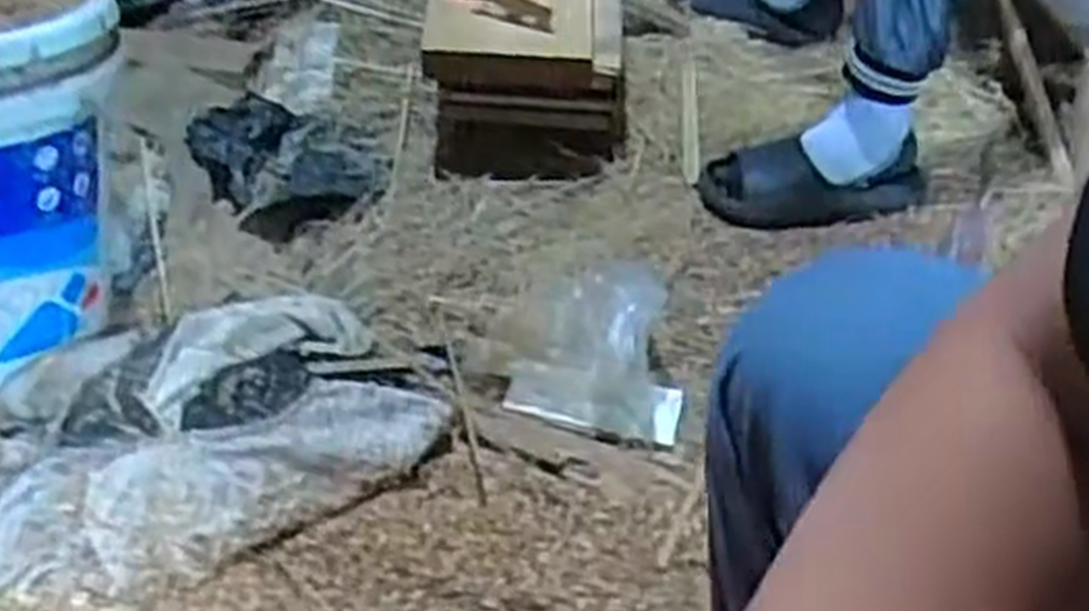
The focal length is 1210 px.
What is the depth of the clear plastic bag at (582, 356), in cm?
114.8
